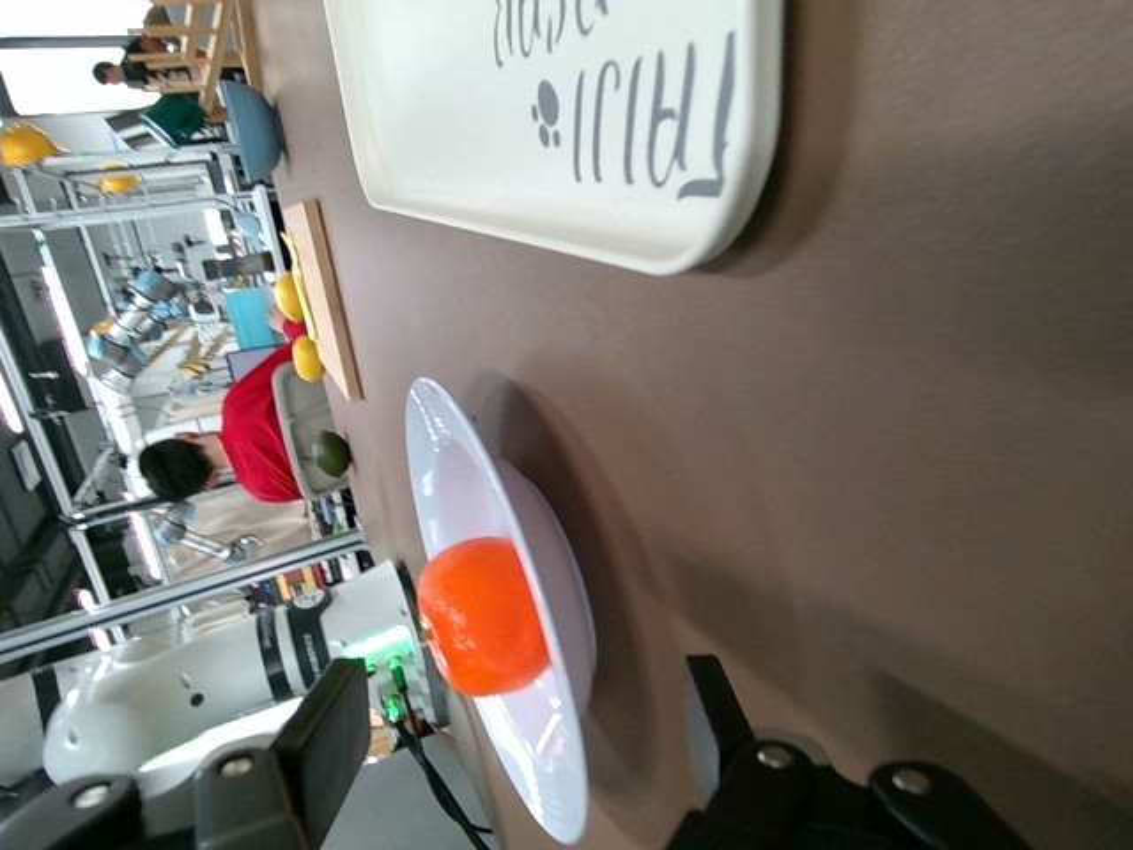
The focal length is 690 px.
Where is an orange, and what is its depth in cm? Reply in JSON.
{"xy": [482, 624], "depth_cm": 29.1}
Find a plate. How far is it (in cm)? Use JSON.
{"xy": [470, 494], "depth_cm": 37.0}
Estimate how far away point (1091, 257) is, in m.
0.088
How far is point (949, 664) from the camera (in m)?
0.125
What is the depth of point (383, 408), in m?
0.716
